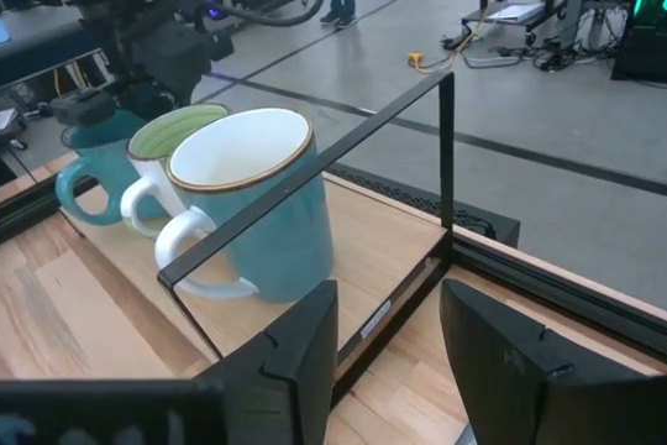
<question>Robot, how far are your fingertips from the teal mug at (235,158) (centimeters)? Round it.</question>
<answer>19</answer>
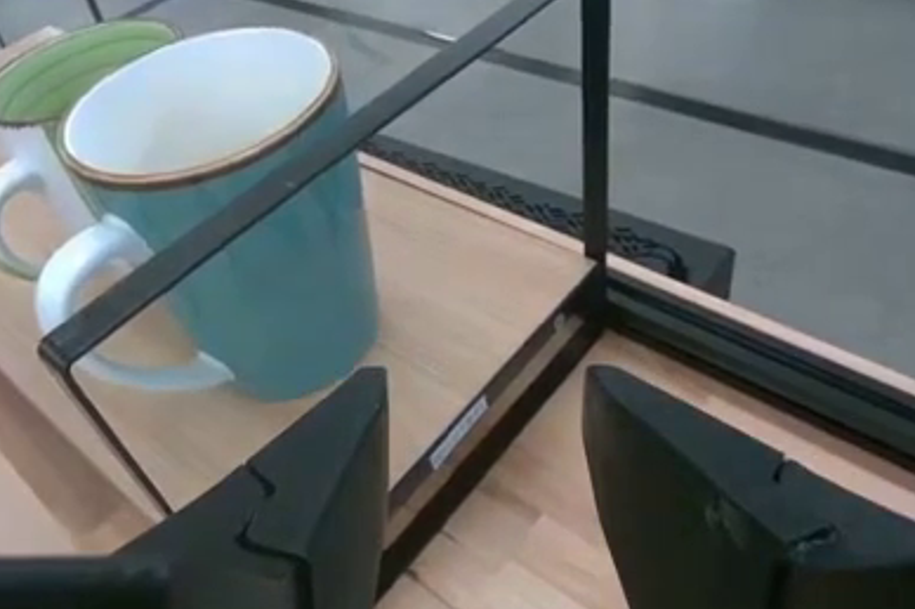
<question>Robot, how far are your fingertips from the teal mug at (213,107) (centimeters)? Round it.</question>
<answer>19</answer>
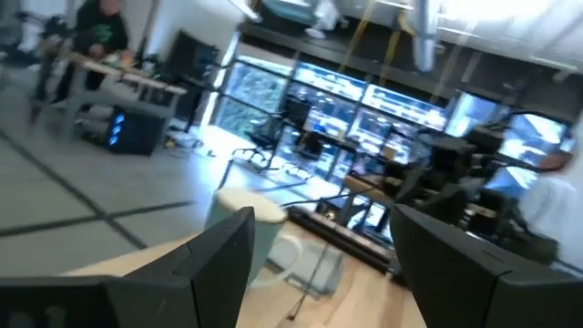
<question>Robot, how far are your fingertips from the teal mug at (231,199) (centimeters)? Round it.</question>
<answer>26</answer>
